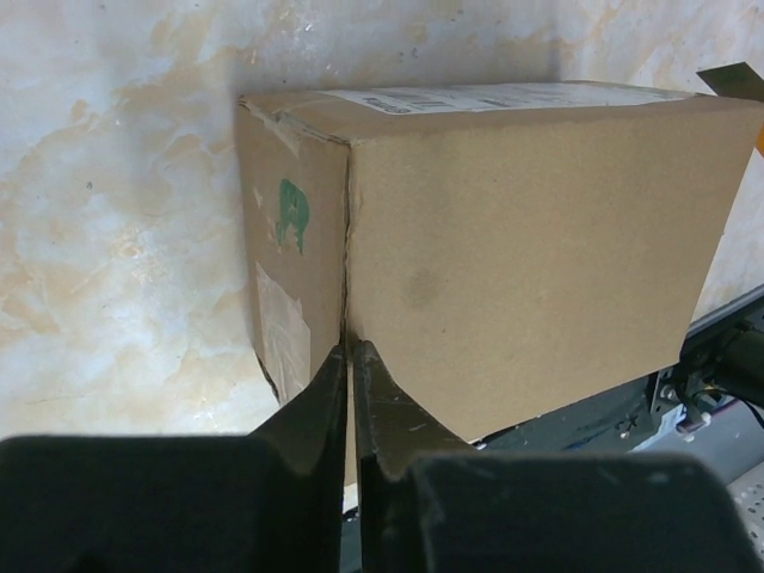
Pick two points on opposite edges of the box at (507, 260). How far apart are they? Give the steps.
Physical size ≈ 19.2 cm
Edge pixels: (249, 271), (713, 252)
Size in the image = sqrt((713 - 249)^2 + (271 - 252)^2) = 464 px
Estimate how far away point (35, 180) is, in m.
0.177
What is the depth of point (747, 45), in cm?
32.8
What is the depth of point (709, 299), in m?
0.448
